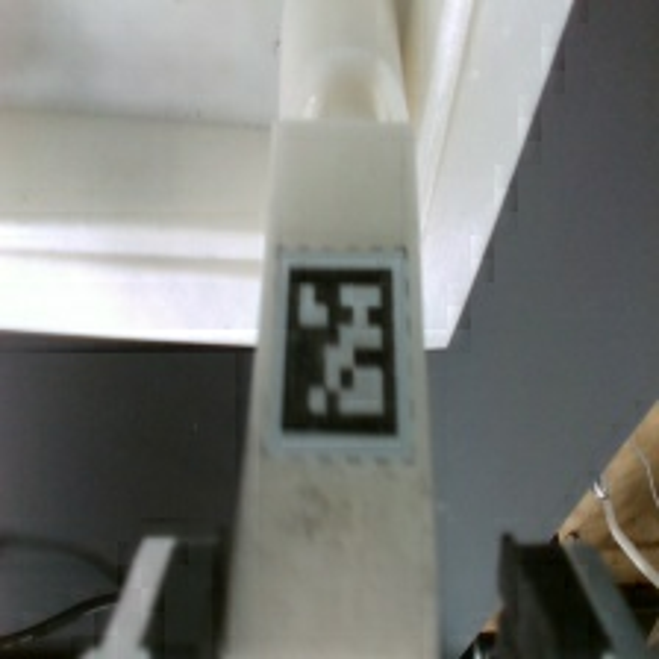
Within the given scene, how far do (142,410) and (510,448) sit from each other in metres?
0.20

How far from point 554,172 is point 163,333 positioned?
0.456ft

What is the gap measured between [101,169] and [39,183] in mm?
16

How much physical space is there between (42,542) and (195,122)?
221mm

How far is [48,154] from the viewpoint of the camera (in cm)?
13.1

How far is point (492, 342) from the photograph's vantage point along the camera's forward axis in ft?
0.70

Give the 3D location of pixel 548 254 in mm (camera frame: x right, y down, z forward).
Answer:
(87, -16, 189)

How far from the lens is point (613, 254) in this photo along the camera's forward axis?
0.19m

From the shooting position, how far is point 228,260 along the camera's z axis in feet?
0.44

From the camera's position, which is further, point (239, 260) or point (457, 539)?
point (457, 539)

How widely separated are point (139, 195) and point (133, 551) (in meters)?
0.21

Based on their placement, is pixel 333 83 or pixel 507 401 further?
pixel 507 401

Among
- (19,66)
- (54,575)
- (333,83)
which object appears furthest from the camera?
(54,575)

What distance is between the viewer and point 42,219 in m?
0.12

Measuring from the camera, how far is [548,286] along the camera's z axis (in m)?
0.20

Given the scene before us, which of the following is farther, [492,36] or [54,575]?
[54,575]

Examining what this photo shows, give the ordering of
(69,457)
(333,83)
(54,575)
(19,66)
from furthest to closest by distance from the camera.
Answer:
1. (54,575)
2. (69,457)
3. (19,66)
4. (333,83)

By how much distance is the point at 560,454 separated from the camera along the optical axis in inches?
10.70

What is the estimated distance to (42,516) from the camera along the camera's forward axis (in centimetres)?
26.5

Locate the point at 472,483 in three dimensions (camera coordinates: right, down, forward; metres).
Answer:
(0.084, 0.055, 0.282)

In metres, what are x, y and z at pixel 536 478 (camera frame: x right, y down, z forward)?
(0.124, 0.053, 0.284)

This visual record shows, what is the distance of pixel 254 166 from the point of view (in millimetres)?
139

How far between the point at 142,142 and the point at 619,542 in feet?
7.95
